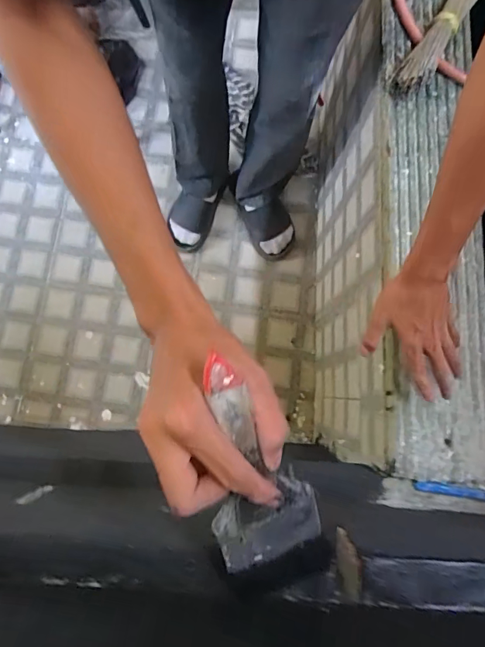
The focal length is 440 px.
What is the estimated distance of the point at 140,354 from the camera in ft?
3.737

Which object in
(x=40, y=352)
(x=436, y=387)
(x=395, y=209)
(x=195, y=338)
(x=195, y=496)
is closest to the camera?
(x=195, y=496)

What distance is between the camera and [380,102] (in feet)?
2.262

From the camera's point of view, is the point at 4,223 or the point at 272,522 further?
the point at 4,223

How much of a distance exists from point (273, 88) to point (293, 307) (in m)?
0.588

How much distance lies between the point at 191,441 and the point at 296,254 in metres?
0.966

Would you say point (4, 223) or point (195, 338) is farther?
point (4, 223)

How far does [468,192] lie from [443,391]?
0.857ft

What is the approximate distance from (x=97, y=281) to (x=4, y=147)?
1.628 feet

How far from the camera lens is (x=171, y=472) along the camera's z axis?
0.261 meters

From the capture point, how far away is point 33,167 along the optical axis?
1.203 meters

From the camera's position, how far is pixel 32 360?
112.8 centimetres

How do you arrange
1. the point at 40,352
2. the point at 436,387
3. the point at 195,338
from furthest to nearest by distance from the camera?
the point at 40,352 → the point at 436,387 → the point at 195,338

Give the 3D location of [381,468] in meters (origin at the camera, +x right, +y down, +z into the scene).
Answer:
(0.192, 0.201, 0.630)

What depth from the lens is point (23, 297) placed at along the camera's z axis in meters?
1.151

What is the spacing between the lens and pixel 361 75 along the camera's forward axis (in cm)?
80.2

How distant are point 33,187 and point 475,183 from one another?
116.0cm

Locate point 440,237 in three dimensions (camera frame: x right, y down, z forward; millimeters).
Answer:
(202, -88, 452)

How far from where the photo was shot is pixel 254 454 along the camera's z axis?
0.905ft

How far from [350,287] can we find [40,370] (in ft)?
2.667

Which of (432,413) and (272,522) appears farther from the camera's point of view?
(432,413)

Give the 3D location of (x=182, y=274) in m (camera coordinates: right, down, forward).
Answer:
(-0.043, -0.036, 0.310)

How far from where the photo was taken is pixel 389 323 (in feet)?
1.724
